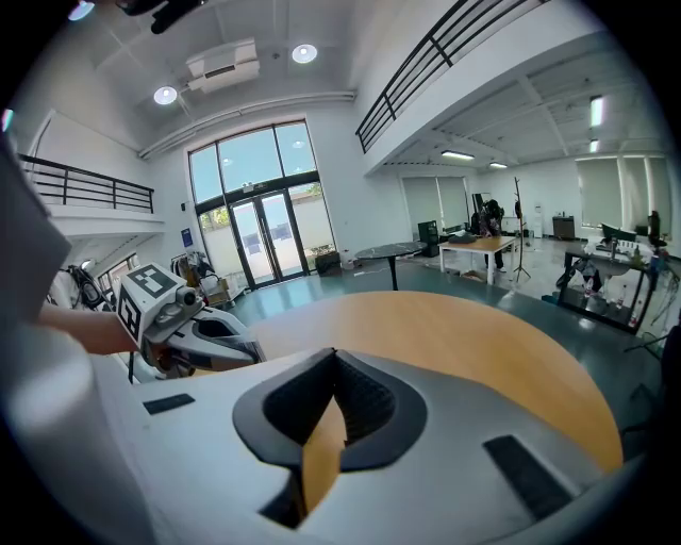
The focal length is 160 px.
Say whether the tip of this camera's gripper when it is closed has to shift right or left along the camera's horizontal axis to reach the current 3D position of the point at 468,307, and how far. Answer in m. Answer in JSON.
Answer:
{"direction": "right", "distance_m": 0.340}

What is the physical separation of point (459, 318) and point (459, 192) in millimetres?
6503

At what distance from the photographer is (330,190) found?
361.6 cm

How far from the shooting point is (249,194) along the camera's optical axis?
3.400 metres

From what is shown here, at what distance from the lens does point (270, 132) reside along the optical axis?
124.00 inches

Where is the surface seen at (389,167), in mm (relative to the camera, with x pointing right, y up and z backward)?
(1421, 2882, -3784)

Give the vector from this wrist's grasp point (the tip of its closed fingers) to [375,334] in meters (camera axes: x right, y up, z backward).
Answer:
(0.097, -0.094, -0.261)

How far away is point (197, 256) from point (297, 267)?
243.1 cm

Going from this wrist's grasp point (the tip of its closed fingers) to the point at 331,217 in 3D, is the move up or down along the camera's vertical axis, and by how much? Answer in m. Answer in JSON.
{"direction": "up", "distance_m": 1.415}

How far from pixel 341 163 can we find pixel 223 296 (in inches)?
158.86

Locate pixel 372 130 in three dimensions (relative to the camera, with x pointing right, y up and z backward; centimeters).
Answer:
(79.2, 321.2, -284.8)

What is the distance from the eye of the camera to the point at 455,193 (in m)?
4.476

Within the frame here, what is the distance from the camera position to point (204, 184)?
3047 mm

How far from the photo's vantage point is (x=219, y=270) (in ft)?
11.750

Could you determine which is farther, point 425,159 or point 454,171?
point 454,171

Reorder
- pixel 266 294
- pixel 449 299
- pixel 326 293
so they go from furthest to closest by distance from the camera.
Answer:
pixel 266 294 → pixel 326 293 → pixel 449 299

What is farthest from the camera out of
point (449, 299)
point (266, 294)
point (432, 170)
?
point (432, 170)

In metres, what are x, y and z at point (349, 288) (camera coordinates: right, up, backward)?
(0.205, -0.262, -2.741)

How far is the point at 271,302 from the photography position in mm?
2867

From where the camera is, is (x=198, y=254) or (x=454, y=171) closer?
(x=198, y=254)

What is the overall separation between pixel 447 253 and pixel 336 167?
362.3cm

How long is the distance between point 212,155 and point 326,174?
304.1cm

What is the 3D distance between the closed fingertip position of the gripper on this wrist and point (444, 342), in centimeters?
29.1

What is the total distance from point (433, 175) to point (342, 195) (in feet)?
10.295

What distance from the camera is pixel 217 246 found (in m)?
3.467

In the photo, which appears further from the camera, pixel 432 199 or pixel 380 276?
pixel 432 199

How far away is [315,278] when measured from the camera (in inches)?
146.73
